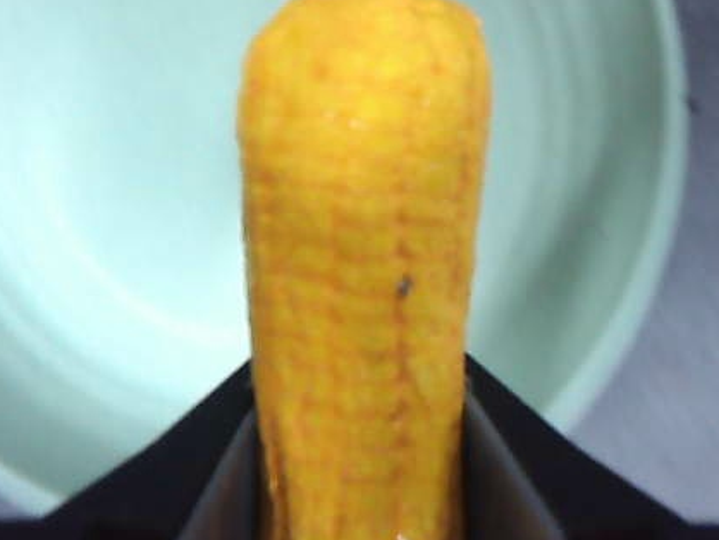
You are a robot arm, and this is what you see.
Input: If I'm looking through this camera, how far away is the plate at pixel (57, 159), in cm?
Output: I'd say 20.0cm.
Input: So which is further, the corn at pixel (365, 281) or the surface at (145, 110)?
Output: That would be the surface at (145, 110).
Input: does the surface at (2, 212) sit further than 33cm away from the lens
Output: Nope
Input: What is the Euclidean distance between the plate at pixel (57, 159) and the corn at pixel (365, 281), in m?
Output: ~0.138m
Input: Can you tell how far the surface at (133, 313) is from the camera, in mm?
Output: 211mm.
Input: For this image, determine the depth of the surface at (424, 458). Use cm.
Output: Somewhere near 9.9cm.
